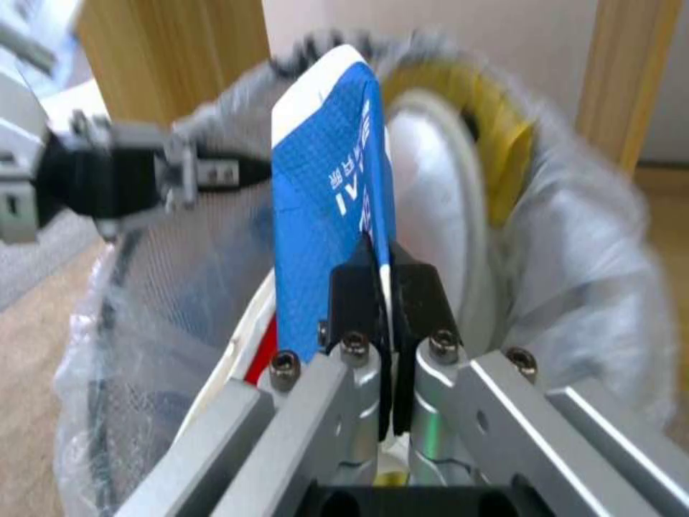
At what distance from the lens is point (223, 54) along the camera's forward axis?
2.396ft

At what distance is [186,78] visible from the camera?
66.5 centimetres

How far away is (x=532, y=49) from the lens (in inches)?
32.51

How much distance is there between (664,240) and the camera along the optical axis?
0.59m

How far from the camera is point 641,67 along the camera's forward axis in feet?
1.31

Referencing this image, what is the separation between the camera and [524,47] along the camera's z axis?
83.2cm

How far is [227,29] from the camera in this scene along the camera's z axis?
2.394 ft

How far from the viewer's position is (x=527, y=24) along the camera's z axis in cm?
80.9
